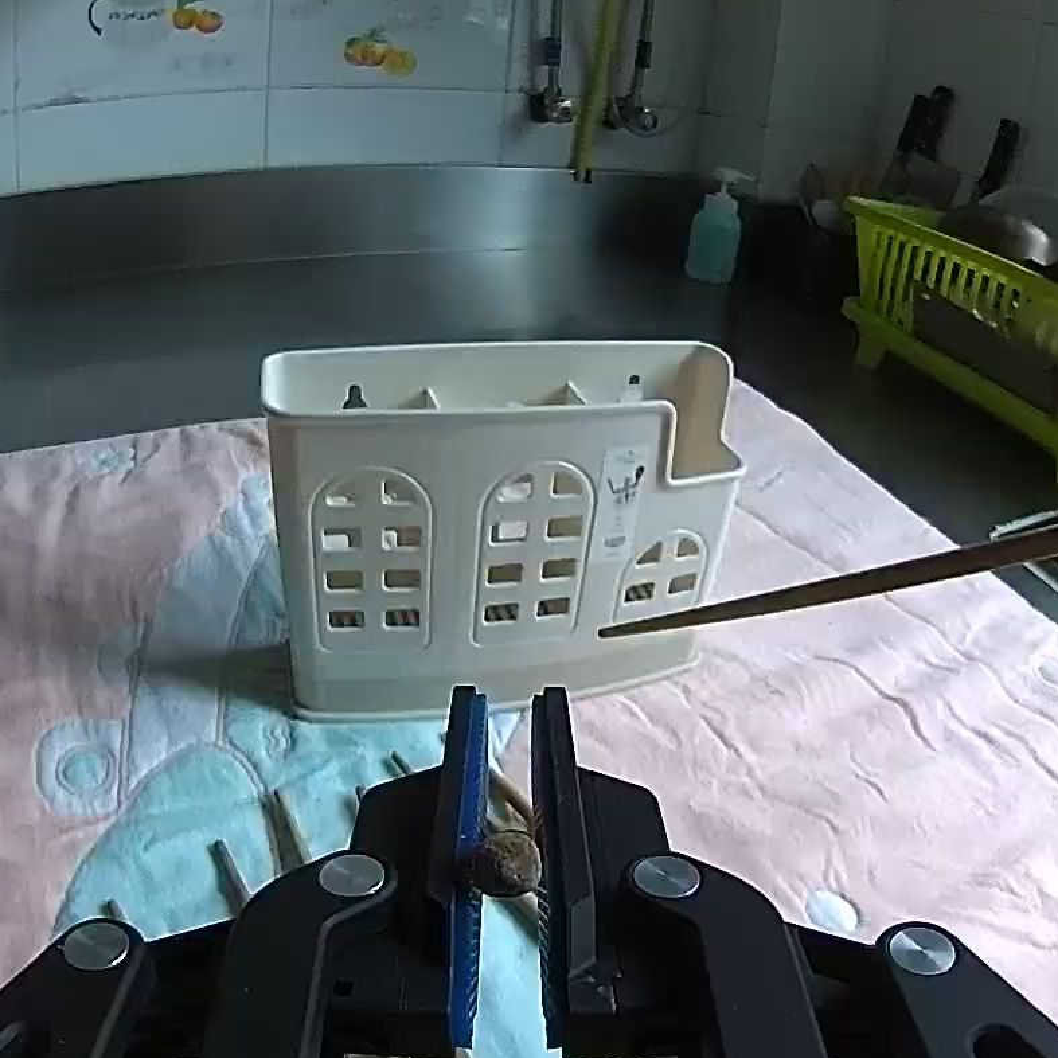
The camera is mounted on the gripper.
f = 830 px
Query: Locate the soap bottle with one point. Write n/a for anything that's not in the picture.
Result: <718, 233>
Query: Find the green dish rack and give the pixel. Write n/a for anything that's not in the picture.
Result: <1045, 334>
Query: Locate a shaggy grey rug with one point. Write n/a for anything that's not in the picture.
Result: n/a
